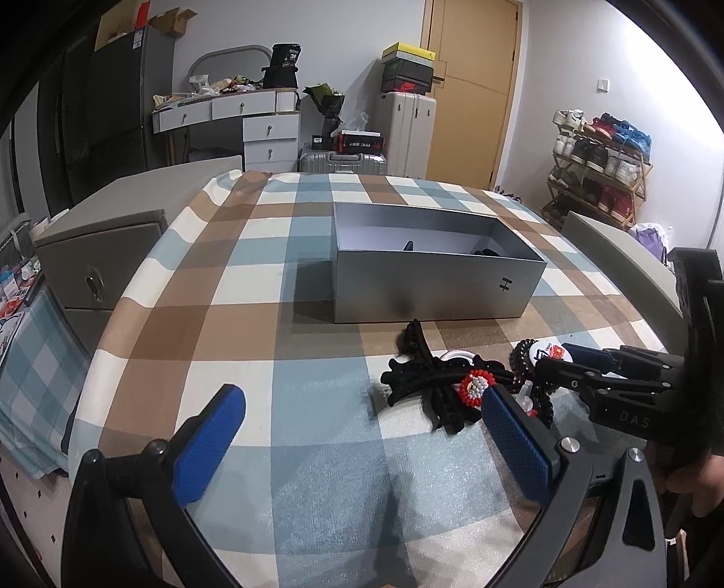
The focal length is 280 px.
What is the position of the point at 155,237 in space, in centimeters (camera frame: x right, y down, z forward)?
(-28.0, -9.7, 29.2)

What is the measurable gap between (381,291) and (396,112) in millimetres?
1620

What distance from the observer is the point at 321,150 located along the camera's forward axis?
1366 millimetres

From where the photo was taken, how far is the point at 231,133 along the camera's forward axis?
1.558 m

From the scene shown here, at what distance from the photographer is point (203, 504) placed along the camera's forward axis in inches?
3.97

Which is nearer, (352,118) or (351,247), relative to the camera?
(351,247)

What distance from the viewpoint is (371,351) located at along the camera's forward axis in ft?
0.646

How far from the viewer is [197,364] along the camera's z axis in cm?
17.0

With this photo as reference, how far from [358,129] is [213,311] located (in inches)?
69.24

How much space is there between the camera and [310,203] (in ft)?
1.357

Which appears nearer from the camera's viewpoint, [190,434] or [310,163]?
[190,434]

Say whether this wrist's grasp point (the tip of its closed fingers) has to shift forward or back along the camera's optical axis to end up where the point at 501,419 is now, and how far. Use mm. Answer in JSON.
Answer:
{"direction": "back", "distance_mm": 43}

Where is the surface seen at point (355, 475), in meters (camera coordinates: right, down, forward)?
(-0.004, 0.088, 0.129)

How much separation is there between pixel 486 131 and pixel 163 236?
2541 mm

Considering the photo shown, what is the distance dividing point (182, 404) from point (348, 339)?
0.127 meters

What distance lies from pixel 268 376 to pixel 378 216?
0.177 m

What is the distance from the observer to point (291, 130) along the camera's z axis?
136.3 centimetres

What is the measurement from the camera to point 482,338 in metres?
0.217

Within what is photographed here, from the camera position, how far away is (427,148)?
4.972 ft

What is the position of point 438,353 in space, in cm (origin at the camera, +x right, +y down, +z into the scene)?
(5.6, 3.3, 20.0)

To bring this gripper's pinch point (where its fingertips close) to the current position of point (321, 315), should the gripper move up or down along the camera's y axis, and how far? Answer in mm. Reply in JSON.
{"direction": "up", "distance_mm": 29}

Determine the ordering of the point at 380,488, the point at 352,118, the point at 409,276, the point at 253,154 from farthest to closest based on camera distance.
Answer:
the point at 352,118, the point at 253,154, the point at 409,276, the point at 380,488

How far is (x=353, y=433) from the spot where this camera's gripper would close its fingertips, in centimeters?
4.1

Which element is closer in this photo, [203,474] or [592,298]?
[203,474]

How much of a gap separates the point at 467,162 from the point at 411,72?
3.439 ft

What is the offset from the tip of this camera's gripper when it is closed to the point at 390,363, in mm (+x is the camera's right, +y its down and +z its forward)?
(17, -2, 36)

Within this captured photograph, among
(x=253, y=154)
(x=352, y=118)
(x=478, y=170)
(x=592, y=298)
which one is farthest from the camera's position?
(x=478, y=170)
